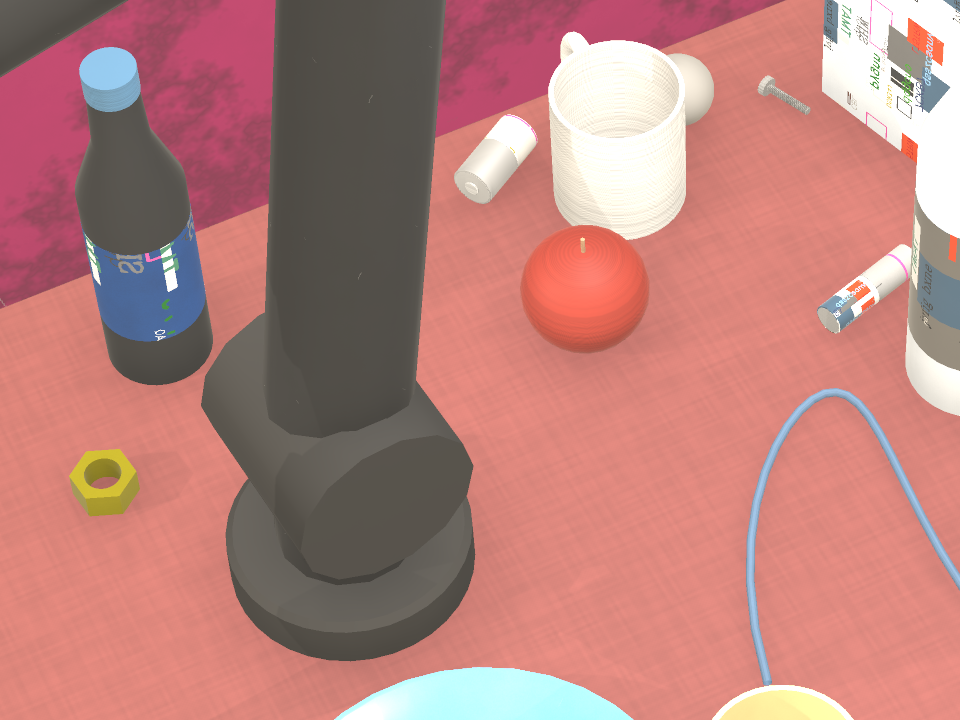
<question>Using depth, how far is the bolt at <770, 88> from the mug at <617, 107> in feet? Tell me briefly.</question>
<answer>Around 0.3 ft.</answer>
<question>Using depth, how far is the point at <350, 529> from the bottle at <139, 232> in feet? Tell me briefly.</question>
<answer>Around 0.7 ft.</answer>
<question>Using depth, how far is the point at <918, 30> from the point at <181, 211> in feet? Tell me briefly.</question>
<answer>Around 1.4 ft.</answer>
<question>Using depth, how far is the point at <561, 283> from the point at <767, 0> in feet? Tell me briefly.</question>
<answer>Around 1.7 ft.</answer>
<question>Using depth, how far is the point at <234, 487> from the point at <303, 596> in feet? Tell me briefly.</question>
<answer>Around 0.4 ft.</answer>
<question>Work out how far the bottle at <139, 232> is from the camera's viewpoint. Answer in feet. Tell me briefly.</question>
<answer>It's about 6.7 ft away.</answer>
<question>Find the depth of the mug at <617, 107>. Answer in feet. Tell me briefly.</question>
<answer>Close to 7.3 ft.</answer>
